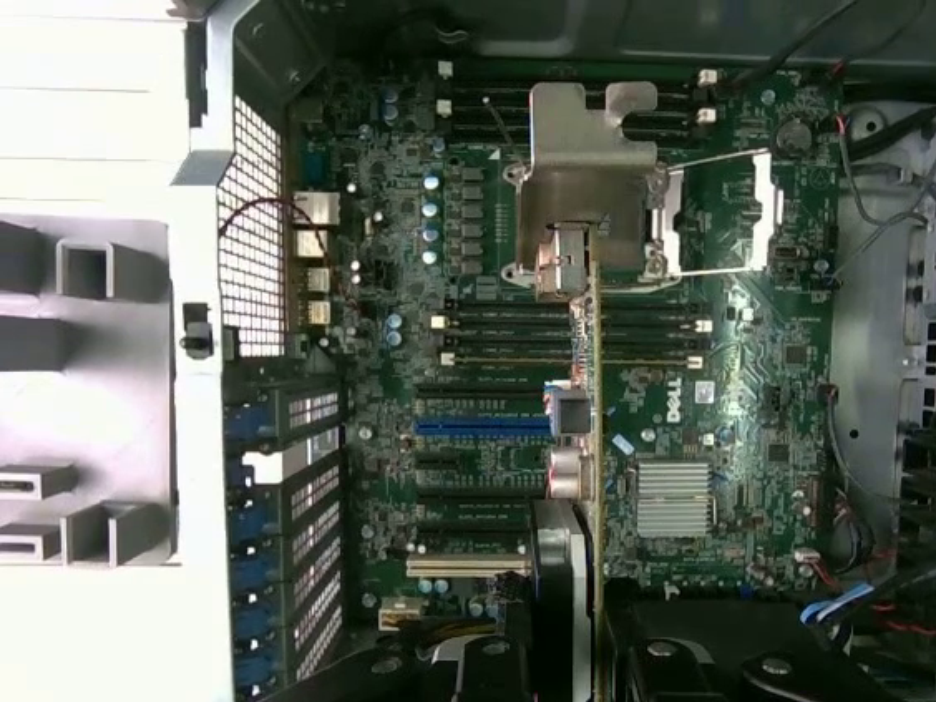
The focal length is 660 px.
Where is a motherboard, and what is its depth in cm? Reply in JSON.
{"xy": [410, 153], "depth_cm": 36.5}
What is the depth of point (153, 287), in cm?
38.3
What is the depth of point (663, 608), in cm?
36.6
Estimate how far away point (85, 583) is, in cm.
40.1
